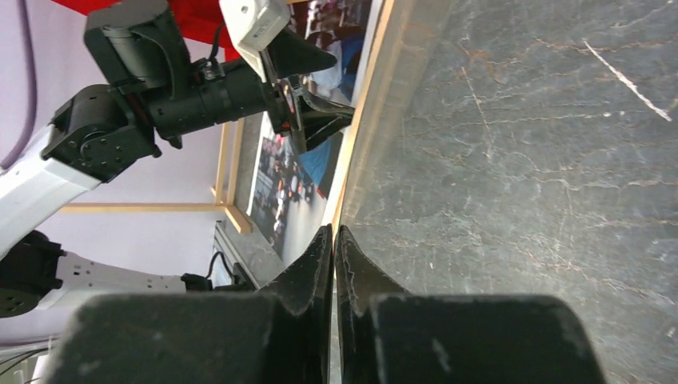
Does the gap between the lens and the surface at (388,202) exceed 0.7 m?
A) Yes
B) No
B) No
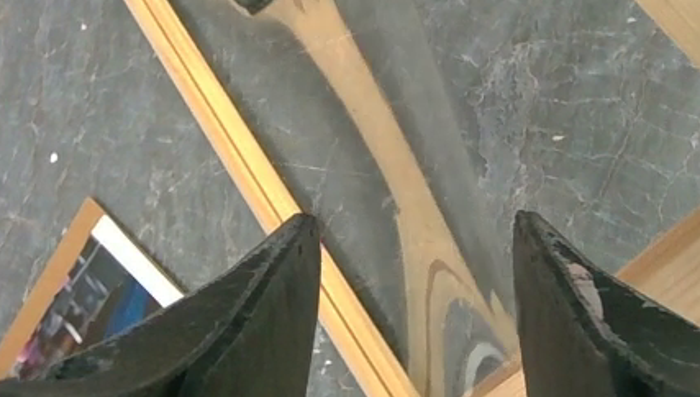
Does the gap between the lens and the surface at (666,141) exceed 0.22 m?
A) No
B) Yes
B) Yes
